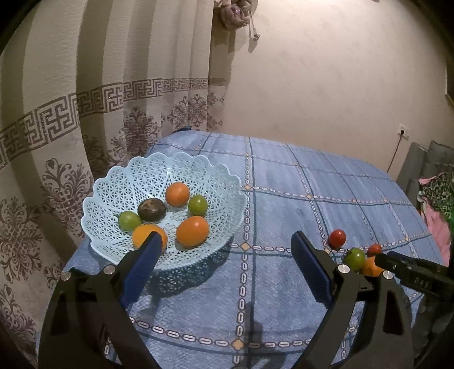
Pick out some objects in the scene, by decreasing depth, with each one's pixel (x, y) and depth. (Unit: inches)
1. beige patterned curtain: [223, 40], 31.6 in
2. orange fruit: [177, 194], 9.7 in
3. light blue plastic basket: [122, 189], 9.7 in
4. green fruit: [197, 205], 9.5 in
5. red tomato: [337, 238], 8.5 in
6. green fruit: [128, 220], 8.0 in
7. orange fruit: [193, 231], 7.7 in
8. orange fruit: [140, 233], 7.1 in
9. green fruit: [355, 258], 7.0 in

